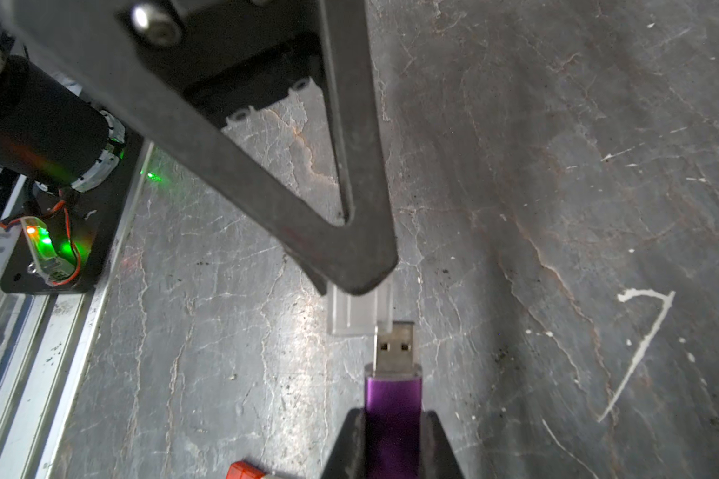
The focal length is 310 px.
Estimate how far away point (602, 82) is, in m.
0.198
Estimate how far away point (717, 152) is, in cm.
17.2
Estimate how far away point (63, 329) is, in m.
0.206
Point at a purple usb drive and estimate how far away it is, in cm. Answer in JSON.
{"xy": [394, 372], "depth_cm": 9.2}
